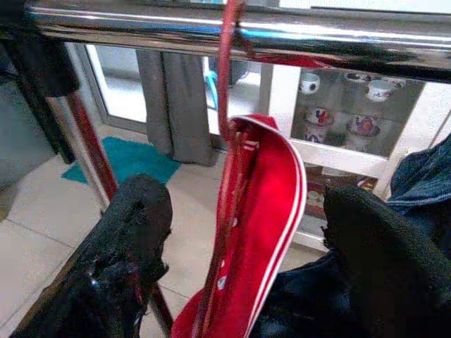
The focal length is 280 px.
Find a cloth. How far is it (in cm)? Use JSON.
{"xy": [97, 296], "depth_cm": 5.9}
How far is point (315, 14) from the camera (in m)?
0.114
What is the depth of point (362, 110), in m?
0.673
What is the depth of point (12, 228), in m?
1.034
